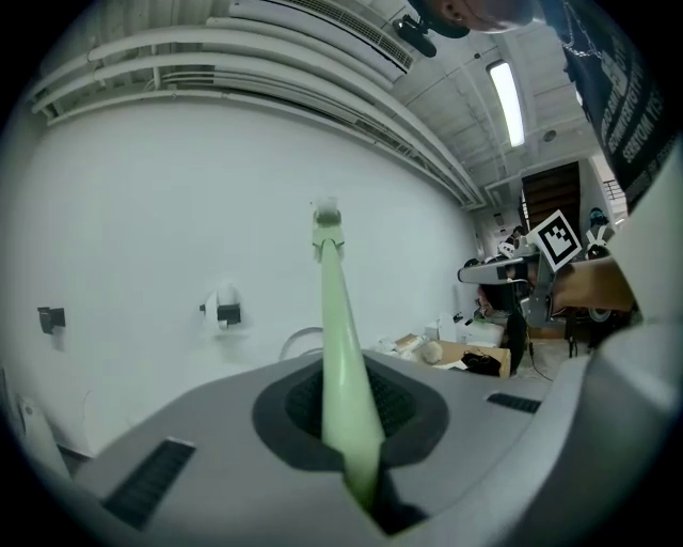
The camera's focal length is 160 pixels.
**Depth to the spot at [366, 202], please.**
Approximately 123.7 cm.

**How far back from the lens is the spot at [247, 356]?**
It's roughly 67.1 cm from the lens.

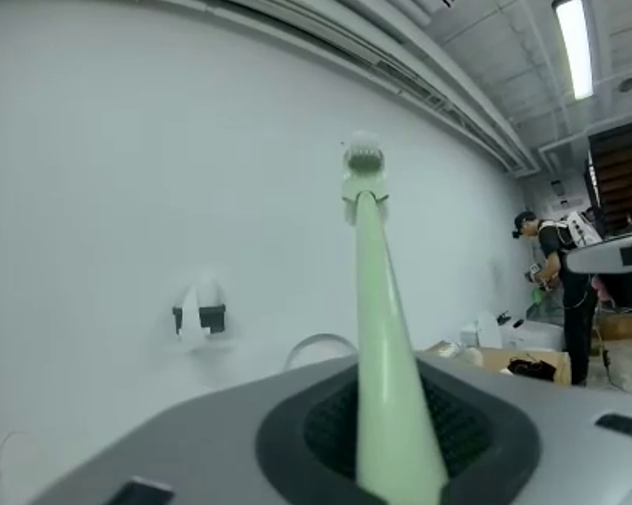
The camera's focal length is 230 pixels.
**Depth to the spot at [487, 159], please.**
Approximately 236.4 cm.

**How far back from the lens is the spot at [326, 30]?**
It's roughly 107.9 cm from the lens.

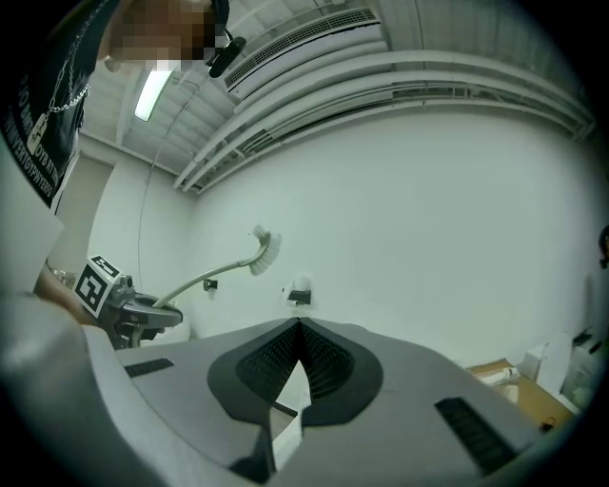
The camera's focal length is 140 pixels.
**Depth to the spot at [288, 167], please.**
Approximately 123.6 cm.

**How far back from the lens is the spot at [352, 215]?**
It's roughly 88.2 cm from the lens.

